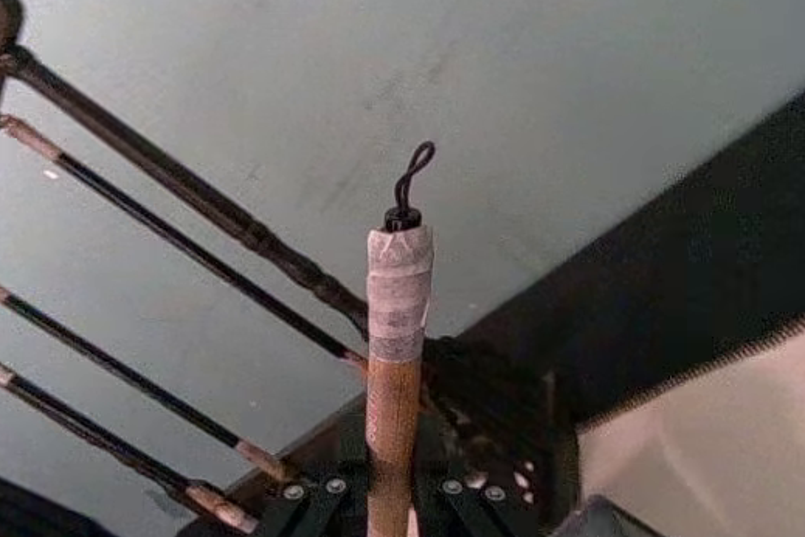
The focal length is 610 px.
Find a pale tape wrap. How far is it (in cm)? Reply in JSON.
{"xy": [400, 256], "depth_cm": 13.0}
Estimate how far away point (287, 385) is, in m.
0.631
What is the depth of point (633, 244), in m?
0.387
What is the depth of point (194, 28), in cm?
40.7
